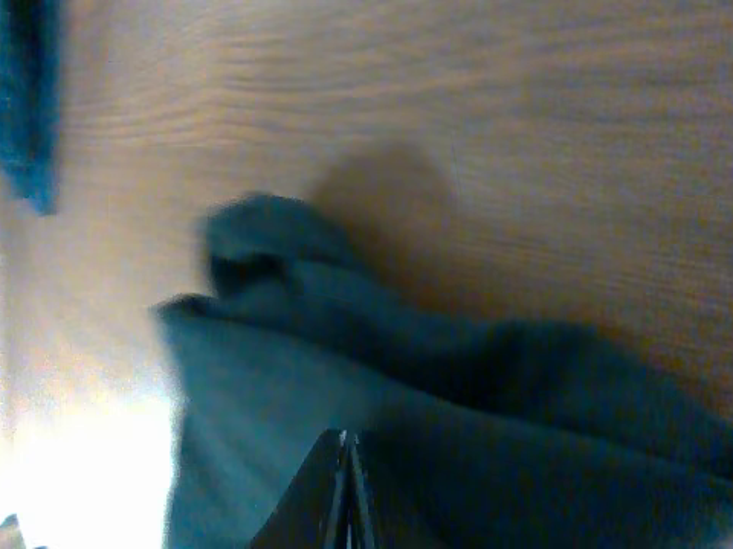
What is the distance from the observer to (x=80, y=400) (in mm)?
421

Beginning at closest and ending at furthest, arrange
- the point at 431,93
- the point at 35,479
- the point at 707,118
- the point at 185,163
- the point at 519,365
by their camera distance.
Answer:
the point at 707,118, the point at 519,365, the point at 431,93, the point at 185,163, the point at 35,479

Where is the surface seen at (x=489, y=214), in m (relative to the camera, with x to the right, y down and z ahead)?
(0.029, -0.014, 0.119)

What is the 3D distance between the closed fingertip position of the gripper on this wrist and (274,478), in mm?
42

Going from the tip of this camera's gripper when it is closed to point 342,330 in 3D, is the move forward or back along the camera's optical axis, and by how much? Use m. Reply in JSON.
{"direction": "forward", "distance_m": 0.031}

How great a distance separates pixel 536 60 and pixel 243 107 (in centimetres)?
12.6

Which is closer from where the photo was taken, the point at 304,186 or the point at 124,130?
the point at 304,186

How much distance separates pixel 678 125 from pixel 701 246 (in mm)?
22

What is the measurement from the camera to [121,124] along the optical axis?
307mm

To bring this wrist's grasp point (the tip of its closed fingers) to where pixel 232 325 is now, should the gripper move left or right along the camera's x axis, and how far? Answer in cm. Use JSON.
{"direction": "left", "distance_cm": 3.5}

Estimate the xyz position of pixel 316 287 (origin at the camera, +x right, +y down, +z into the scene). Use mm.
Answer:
(-13, 3, 130)

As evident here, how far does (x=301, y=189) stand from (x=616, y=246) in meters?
0.105

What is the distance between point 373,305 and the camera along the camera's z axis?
0.123m

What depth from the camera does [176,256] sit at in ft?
0.829

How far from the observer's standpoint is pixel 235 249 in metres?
0.146

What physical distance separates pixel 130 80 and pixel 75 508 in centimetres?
39.9

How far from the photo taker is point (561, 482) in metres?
0.095

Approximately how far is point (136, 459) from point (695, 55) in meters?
0.346

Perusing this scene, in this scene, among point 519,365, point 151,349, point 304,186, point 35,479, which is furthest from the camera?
point 35,479

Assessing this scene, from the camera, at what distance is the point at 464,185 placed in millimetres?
123

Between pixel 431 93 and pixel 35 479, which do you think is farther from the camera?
pixel 35 479

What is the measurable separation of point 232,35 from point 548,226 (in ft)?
0.522

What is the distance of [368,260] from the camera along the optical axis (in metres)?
0.149

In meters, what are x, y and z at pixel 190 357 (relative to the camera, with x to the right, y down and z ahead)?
(-0.054, 0.025, 0.149)

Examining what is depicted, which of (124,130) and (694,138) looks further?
(124,130)

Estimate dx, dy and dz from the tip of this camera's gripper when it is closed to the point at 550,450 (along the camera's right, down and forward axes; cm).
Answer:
(3.9, -0.1, 0.2)

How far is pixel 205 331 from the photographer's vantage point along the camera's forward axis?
14.5cm
